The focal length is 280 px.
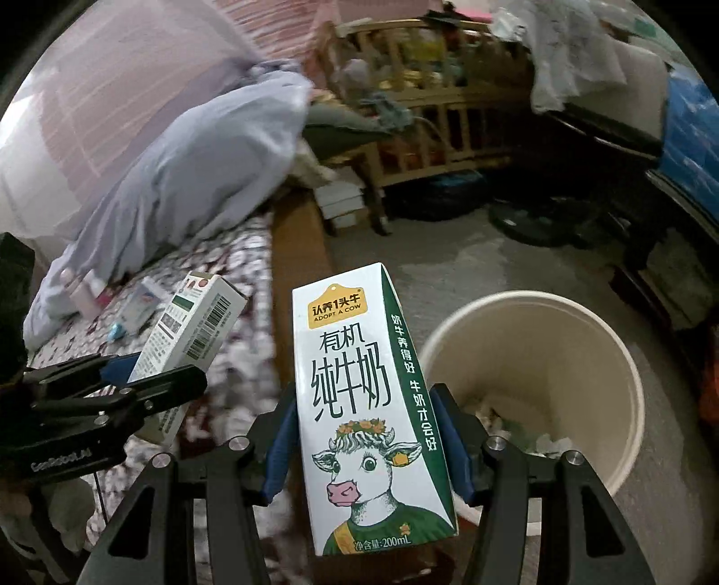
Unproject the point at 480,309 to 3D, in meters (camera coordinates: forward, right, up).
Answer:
(0.301, 0.136, 0.011)

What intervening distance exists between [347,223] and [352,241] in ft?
0.289

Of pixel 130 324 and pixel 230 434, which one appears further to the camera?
pixel 130 324

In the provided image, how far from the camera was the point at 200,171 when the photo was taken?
0.997 feet

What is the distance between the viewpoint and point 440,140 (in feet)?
2.733

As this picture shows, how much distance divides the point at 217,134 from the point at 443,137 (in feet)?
2.714

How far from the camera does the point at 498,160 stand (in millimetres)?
903

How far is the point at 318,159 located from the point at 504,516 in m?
0.489

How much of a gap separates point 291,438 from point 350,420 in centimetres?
2.2

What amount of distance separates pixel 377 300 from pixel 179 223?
1.359ft

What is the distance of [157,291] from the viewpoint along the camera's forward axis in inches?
12.54

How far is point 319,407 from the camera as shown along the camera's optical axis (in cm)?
9.5

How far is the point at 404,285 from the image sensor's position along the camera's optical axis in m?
0.875

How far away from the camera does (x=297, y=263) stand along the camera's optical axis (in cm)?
29.7

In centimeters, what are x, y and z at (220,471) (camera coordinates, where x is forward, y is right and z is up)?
(6.1, -3.9, -4.2)

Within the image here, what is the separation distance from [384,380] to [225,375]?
159 millimetres

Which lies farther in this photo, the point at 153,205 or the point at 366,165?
the point at 366,165

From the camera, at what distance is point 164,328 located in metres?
0.129

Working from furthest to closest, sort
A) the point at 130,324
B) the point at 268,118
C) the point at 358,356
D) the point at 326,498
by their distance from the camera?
the point at 130,324 → the point at 268,118 → the point at 358,356 → the point at 326,498

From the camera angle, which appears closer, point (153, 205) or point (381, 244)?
point (153, 205)

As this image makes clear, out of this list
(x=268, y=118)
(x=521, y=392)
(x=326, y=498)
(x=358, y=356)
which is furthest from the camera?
(x=521, y=392)

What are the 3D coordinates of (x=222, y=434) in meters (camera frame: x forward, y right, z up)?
(0.170, -0.101, -0.083)

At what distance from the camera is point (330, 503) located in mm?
74
